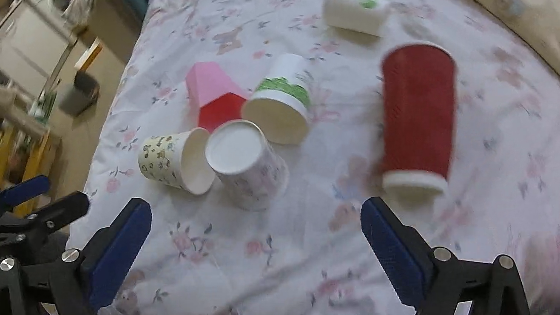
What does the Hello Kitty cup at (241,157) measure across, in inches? about 2.0 in
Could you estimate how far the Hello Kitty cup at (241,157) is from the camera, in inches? about 8.5 in
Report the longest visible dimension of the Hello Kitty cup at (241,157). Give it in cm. about 8.7 cm
